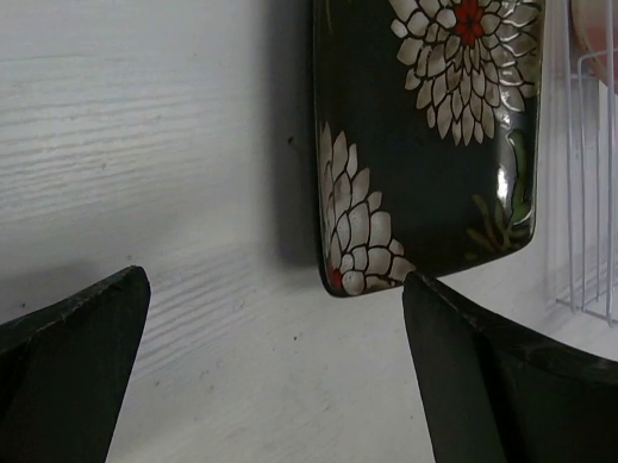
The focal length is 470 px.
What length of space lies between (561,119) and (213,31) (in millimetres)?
321

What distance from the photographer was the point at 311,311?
0.233m

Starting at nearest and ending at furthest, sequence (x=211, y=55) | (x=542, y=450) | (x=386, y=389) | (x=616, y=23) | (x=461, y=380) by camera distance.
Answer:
(x=542, y=450)
(x=461, y=380)
(x=211, y=55)
(x=386, y=389)
(x=616, y=23)

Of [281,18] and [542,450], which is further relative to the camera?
[281,18]

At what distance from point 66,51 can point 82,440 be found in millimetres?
120

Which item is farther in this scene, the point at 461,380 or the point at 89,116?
the point at 89,116

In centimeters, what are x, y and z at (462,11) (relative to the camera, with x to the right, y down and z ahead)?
(8.8, -12.7, 27.0)

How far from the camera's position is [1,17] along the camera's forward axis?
13.7cm

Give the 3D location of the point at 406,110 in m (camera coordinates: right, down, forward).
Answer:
(0.052, -0.064, 0.249)

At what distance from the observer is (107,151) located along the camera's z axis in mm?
162

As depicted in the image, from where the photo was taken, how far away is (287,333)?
0.735ft

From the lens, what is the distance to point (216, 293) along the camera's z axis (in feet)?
0.644

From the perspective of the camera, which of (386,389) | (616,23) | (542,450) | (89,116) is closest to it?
(542,450)

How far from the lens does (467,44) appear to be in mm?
276

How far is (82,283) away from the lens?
16.1 cm

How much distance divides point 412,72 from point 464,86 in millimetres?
49

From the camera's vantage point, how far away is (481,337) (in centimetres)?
9.1

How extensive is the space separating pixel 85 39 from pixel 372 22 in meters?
0.132

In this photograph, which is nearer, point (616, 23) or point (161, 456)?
point (161, 456)

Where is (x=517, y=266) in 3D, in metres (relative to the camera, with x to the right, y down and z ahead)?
(0.161, 0.027, 0.367)

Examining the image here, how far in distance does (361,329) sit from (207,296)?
3.89 inches

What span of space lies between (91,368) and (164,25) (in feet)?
0.411

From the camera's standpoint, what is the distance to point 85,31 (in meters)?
0.153
